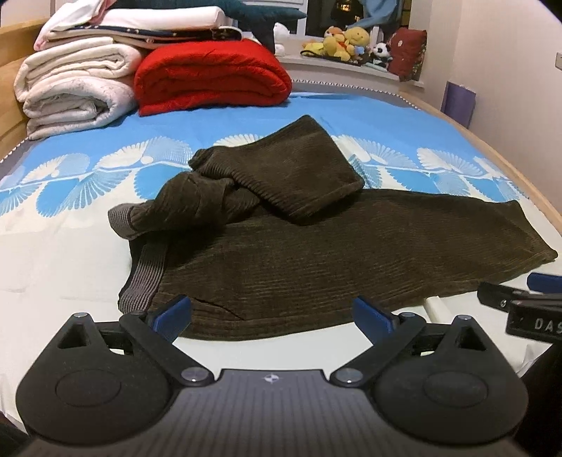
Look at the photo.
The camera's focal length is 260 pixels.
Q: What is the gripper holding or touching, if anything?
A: Nothing that can be seen
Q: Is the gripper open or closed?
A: Open
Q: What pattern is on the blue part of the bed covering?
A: It has a pattern of white and pale blue rounded, petal-like shapes.
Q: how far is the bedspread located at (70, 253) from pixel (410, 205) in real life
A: 0.613m
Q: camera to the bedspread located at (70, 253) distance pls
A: 0.330m
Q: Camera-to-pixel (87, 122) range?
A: 0.711m
